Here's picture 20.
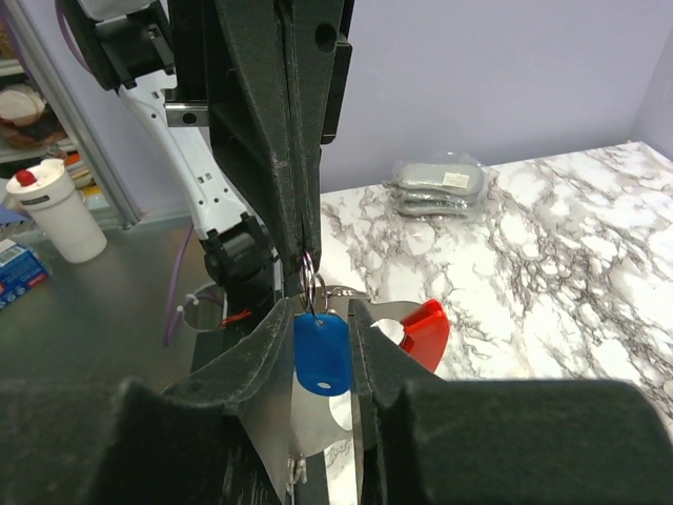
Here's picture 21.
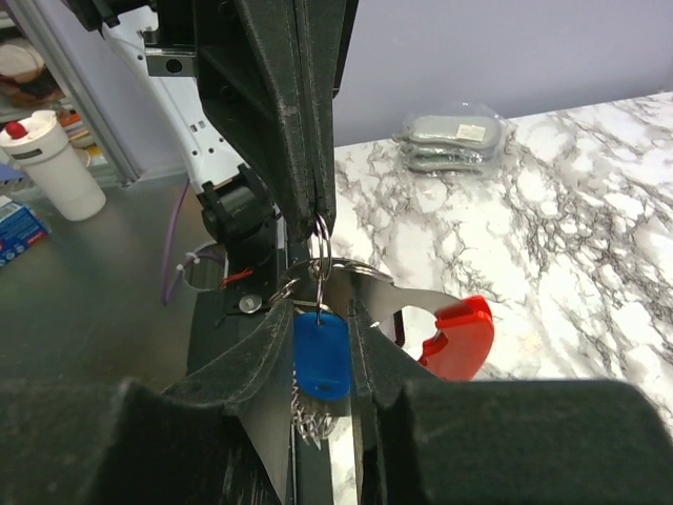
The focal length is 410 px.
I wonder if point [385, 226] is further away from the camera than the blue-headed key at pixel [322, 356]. Yes.
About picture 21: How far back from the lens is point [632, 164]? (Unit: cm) ~64 cm.
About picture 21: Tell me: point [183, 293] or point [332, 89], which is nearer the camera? Point [332, 89].
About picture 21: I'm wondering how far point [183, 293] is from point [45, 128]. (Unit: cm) ~34 cm.
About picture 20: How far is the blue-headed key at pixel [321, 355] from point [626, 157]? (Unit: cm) ~89 cm.
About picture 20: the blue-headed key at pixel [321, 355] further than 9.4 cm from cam Yes.
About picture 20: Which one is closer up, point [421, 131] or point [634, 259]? Point [634, 259].
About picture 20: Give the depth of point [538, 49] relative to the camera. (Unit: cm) ~72 cm.
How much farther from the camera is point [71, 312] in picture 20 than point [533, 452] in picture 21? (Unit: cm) 62 cm.
